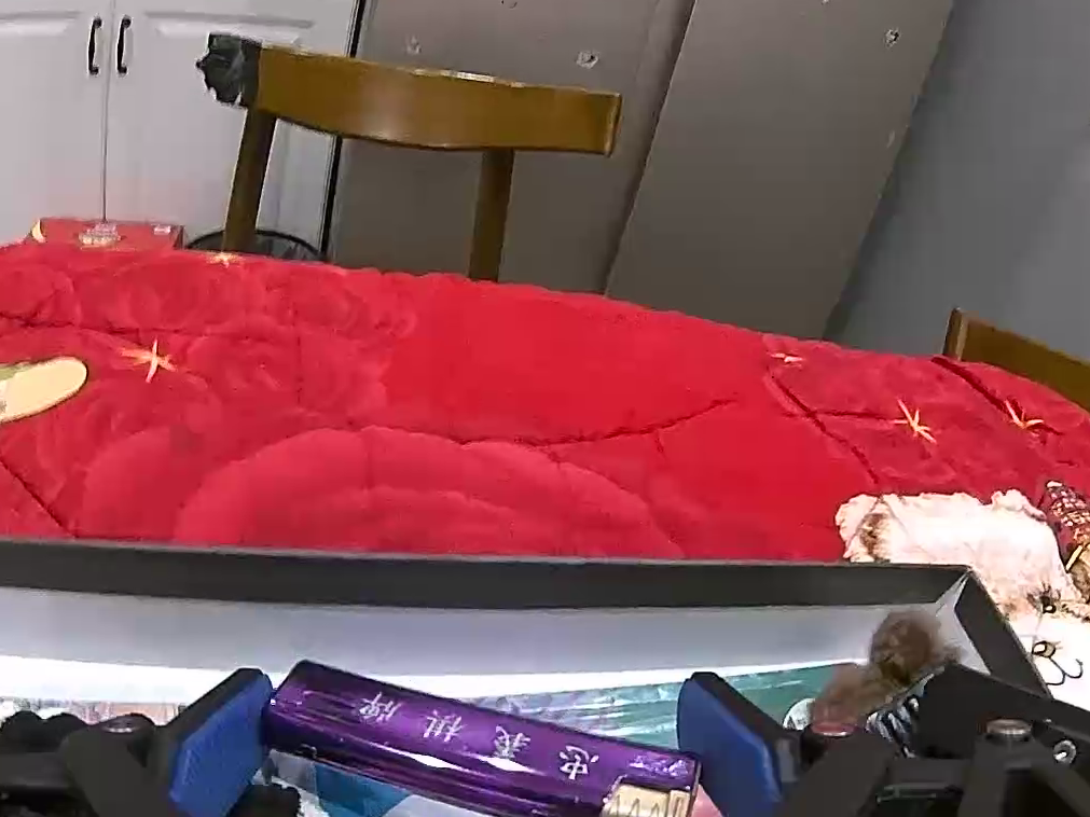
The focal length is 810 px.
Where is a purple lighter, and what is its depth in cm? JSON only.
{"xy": [479, 753], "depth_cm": 13.3}
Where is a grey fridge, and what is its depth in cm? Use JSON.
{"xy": [695, 32], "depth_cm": 102.9}
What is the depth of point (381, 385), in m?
0.295
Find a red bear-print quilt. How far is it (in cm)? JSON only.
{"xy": [392, 431], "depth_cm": 27.3}
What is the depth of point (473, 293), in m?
0.365
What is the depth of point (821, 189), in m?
1.220
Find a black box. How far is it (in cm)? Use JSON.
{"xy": [307, 559], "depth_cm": 17.1}
